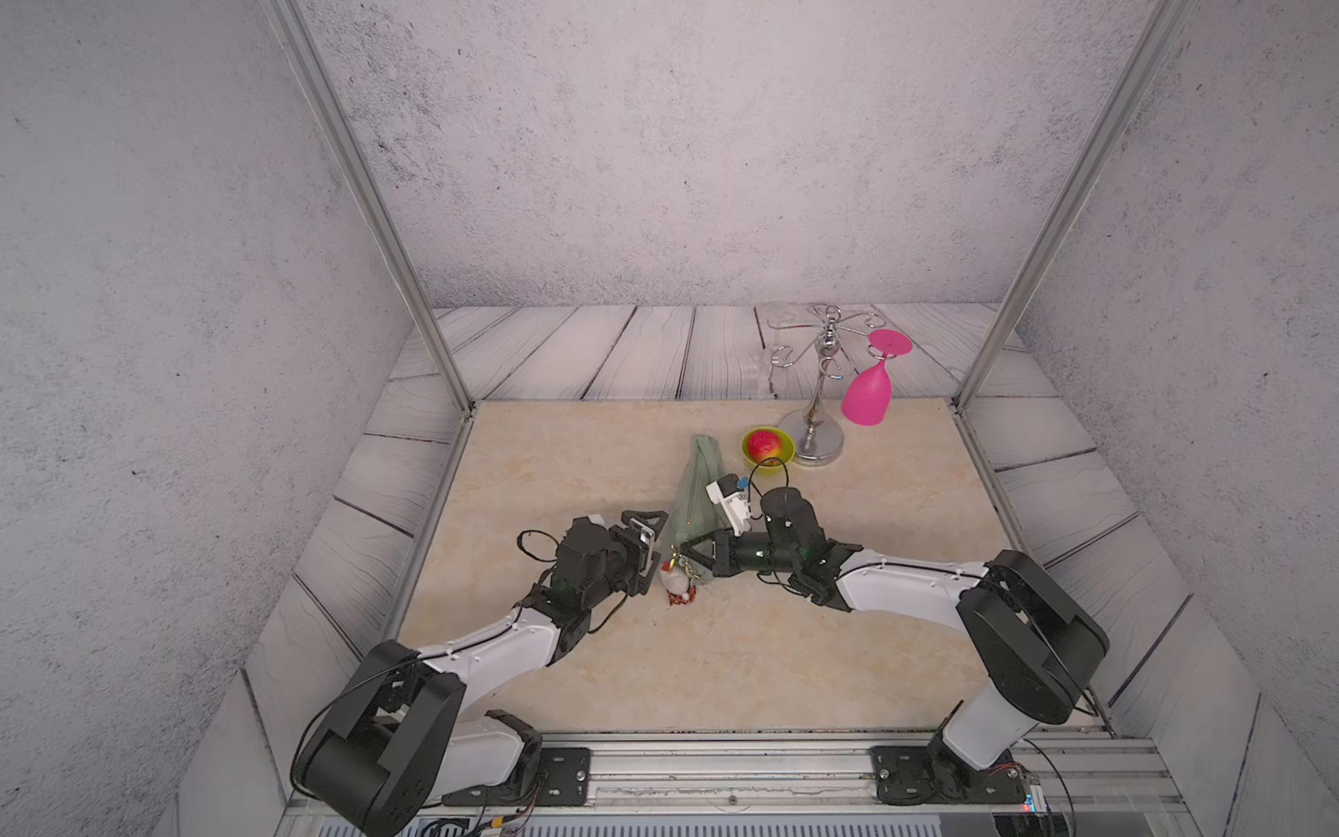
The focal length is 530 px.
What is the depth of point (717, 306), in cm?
108.1
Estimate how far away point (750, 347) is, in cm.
115.6
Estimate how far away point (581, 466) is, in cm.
111.9
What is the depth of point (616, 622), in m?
0.898
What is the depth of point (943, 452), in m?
1.141
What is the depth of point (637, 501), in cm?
105.7
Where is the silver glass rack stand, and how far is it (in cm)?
(814, 437), 114.8 cm
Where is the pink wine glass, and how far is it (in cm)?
(865, 400), 99.2 cm
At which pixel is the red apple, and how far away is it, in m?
(766, 448), 1.067 m
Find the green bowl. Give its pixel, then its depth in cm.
(768, 450), 106.6 cm
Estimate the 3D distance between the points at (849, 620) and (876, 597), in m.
0.323
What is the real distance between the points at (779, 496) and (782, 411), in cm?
53.1
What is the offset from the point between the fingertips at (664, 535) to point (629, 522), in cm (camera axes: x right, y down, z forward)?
-4.9, -3.4, -8.0
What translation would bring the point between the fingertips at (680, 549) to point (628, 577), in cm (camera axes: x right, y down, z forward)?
-7.5, 2.9, -6.2
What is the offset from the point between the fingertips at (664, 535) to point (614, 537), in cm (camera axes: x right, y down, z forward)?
-7.2, -1.1, -7.9
